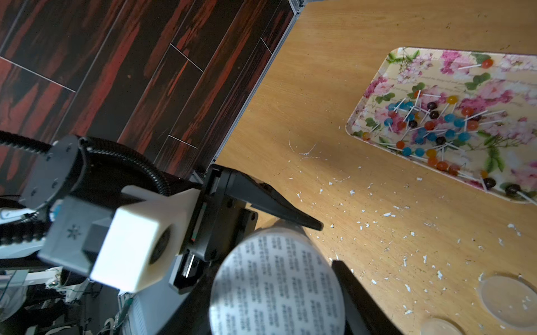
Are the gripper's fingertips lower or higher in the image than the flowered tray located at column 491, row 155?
lower
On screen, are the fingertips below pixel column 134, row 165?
yes
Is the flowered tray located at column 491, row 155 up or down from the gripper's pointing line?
down
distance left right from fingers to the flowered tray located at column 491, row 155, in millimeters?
341 mm right
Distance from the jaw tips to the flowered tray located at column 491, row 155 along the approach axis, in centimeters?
about 20.9 cm
